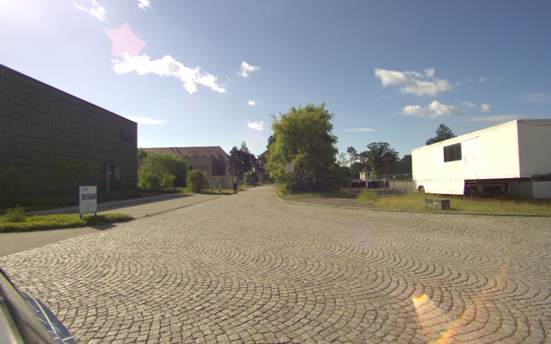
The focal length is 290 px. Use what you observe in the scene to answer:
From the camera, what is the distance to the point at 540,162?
39.8 feet

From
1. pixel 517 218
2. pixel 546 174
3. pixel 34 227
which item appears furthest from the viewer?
pixel 546 174

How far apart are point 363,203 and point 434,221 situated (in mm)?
6972

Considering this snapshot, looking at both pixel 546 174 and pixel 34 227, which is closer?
pixel 34 227

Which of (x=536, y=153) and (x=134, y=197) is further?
(x=134, y=197)

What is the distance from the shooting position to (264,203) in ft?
67.6

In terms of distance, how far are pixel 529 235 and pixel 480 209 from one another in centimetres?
508

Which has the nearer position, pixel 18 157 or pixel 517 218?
pixel 517 218

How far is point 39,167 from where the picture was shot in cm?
2508

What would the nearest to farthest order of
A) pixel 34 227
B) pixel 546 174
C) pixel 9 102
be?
pixel 34 227, pixel 546 174, pixel 9 102

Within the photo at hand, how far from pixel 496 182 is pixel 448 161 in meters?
2.58

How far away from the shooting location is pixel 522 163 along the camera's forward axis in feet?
39.7

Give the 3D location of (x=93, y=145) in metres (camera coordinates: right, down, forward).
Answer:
(-20.40, -2.90, 32.86)

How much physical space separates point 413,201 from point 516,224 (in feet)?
20.3

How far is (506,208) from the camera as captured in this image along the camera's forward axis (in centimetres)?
1198

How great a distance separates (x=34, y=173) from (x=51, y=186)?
1.73 metres

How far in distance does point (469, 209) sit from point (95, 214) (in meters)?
15.4

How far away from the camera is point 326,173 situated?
2705cm

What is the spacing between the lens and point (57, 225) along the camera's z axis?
30.9 ft

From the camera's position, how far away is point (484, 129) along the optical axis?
1426 cm

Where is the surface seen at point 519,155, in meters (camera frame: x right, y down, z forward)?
(10.58, -0.66, 12.18)

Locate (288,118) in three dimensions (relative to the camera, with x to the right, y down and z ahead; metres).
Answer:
(1.62, -4.73, 26.52)

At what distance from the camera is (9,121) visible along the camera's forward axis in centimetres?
2239
